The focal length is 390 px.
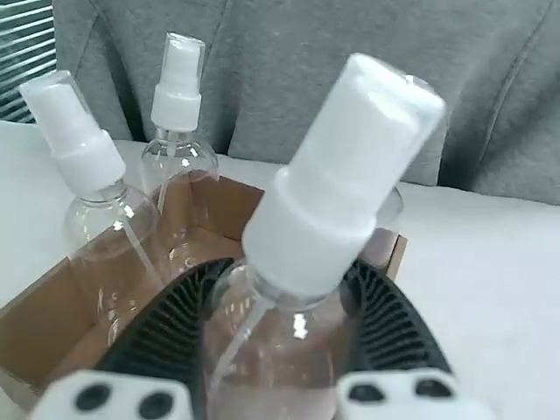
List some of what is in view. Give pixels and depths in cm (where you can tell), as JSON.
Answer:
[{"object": "brown box wall", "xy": [35, 325], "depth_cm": 18.3}, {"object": "bottle", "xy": [293, 351]}]

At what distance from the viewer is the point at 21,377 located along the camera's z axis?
18.1 cm

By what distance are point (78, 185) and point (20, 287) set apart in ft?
0.51

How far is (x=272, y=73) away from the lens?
294 millimetres

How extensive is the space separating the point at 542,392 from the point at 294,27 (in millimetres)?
268

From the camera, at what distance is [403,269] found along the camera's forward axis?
0.29m

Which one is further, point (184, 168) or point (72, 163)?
point (184, 168)

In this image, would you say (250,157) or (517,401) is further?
(250,157)

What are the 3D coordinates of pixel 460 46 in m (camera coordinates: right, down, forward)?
(0.111, -0.105, 0.255)

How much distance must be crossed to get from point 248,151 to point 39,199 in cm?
17.9

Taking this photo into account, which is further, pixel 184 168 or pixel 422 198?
pixel 422 198

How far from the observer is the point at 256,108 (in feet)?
1.06

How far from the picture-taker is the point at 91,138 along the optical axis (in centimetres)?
14.1

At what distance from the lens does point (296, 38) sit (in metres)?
0.27

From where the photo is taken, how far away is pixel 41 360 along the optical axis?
191 millimetres

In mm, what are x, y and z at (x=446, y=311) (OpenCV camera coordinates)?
(105, 67, 263)

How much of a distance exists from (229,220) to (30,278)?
13.4 centimetres

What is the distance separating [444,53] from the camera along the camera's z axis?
0.849 feet
